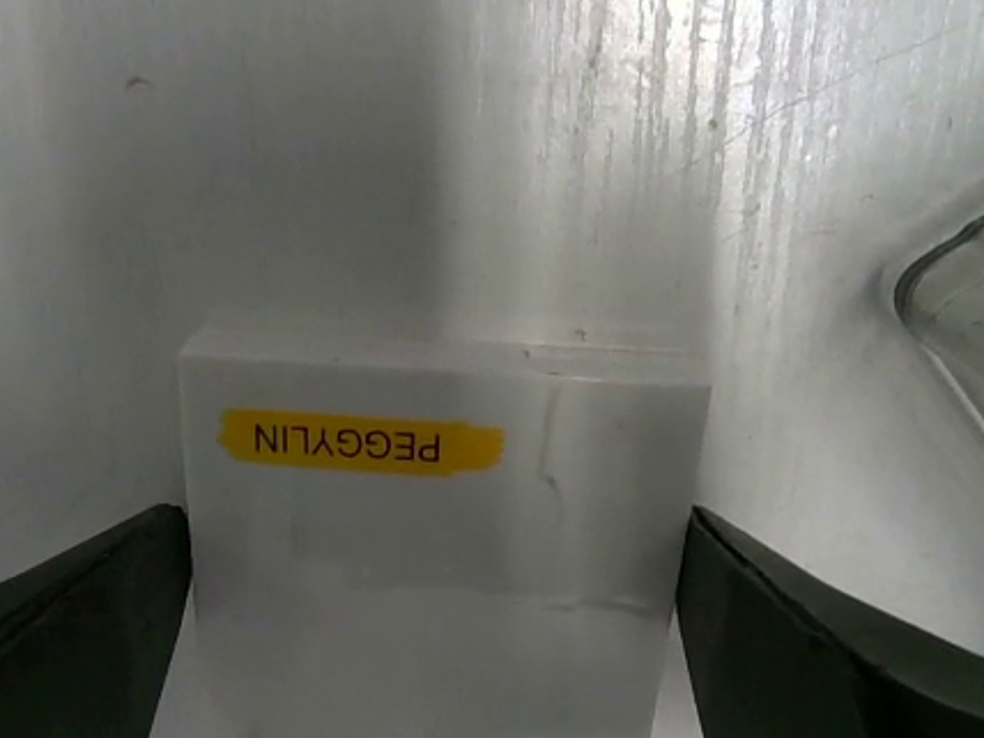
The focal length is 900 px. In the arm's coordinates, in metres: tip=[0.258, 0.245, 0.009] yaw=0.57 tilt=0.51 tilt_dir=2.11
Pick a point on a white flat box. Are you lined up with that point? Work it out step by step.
White flat box: at (511, 642)
Spot straight below the gripper: (429, 525)
Offset right in the image ~ 0.013 m
Offset up in the image ~ -0.014 m
Image right, in the arm's axes = (cos(yaw), sin(yaw)) = (cos(0.57), sin(0.57)) = (0.842, 0.540)
Image up, in the arm's axes = (-sin(yaw), cos(yaw)) = (-0.540, 0.842)
Move = offset right * image right + offset up * image up = 0.013 * (0.842, 0.540) + (-0.014) * (-0.540, 0.842) = (0.019, -0.005) m
Target = tip + move = (0.258, 0.245) + (0.019, -0.005) = (0.277, 0.240) m
Distance to move = sqrt(0.019**2 + (-0.005)**2) = 0.01965 m
Lined up (within 0.02 m)? 0.01965 < 0.02, so yes
